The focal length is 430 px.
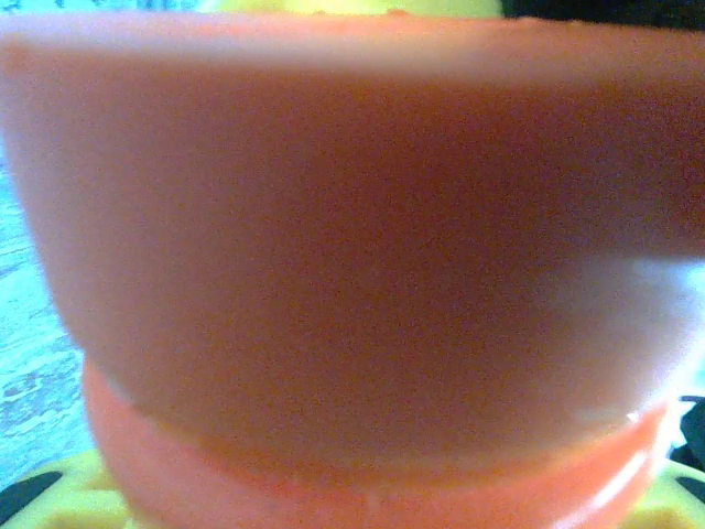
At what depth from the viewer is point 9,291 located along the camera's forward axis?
1.194 ft

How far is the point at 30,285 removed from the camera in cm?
37.4

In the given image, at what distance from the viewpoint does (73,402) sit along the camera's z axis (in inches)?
12.49

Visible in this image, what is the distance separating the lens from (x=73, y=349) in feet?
1.13

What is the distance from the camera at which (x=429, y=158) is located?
0.05 metres

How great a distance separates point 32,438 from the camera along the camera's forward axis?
293 millimetres

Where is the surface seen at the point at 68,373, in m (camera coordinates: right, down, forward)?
(-0.224, 0.084, 0.331)

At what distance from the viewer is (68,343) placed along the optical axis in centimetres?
34.8

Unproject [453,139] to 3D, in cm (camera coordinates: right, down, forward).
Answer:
(1.1, -1.5, 5.0)

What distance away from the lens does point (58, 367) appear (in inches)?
13.05

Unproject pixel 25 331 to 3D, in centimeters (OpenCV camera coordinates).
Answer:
(-26.7, 5.3, 34.4)

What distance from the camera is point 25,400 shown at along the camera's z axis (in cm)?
30.8
